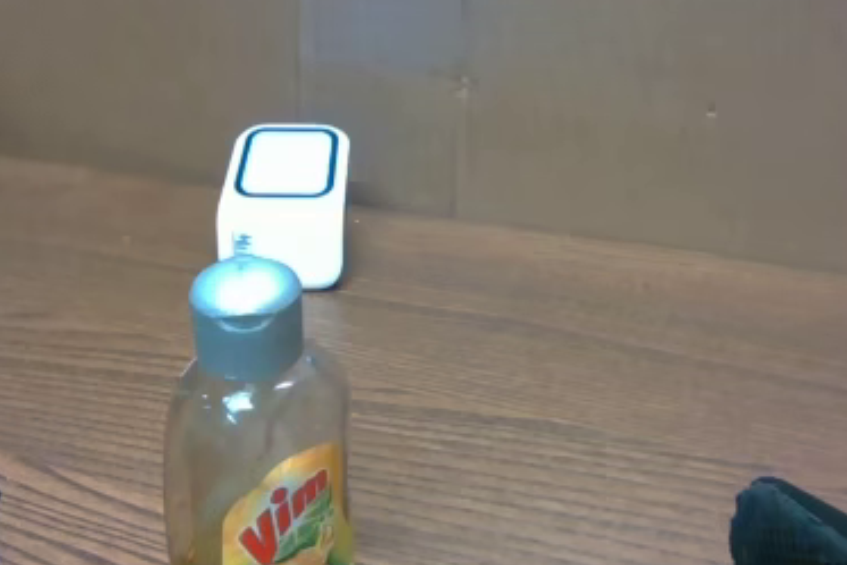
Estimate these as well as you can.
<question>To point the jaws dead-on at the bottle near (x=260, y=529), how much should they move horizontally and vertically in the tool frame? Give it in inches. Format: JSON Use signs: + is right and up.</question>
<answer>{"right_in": -1.5, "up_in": -3.9}</answer>
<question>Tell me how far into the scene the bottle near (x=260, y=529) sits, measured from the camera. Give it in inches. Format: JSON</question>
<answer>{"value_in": 8.7}</answer>
